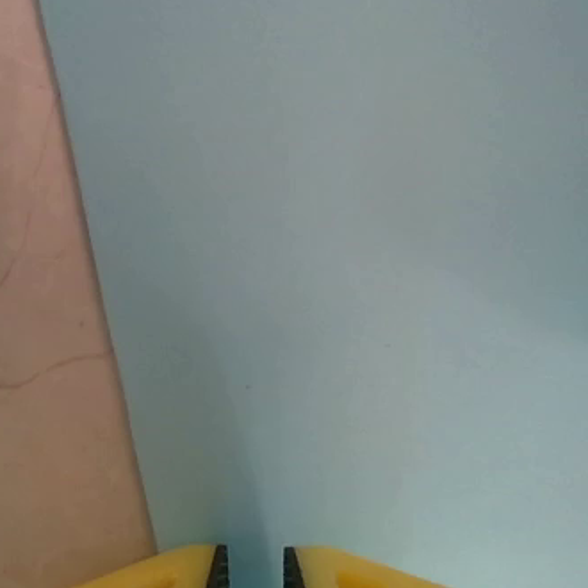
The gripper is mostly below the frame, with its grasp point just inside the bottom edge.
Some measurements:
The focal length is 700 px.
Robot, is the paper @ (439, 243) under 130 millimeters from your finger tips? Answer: yes
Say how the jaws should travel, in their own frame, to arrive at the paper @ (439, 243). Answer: right by 27 millimeters, up by 37 millimeters, forward by 29 millimeters
